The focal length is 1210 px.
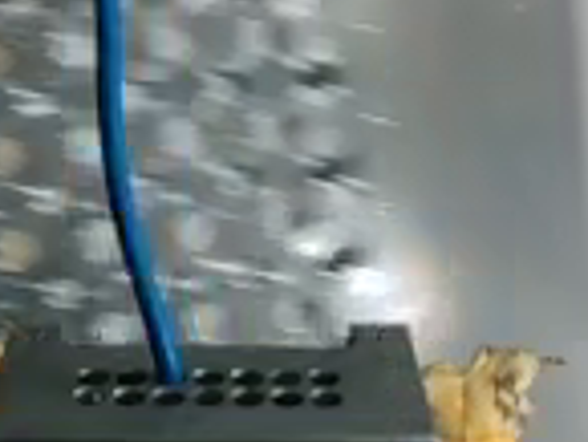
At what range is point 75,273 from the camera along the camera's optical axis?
255 mm

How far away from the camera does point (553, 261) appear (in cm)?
28.1

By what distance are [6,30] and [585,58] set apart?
0.421 feet

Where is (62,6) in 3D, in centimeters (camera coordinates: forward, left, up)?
(25.4, 4.8, 4.4)

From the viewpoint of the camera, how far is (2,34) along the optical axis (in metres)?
0.251

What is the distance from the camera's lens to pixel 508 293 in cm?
27.8

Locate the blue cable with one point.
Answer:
[119,127]

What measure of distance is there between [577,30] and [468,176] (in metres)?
0.041

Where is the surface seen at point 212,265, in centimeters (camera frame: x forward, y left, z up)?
(26.2, 1.8, -1.0)

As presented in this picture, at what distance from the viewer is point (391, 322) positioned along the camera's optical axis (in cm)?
27.2

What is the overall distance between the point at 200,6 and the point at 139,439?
167 millimetres

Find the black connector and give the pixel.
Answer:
[196,415]

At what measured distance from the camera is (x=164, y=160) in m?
0.259

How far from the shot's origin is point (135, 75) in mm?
257

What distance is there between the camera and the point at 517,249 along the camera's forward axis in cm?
27.9

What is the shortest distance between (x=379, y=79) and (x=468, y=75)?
0.020m
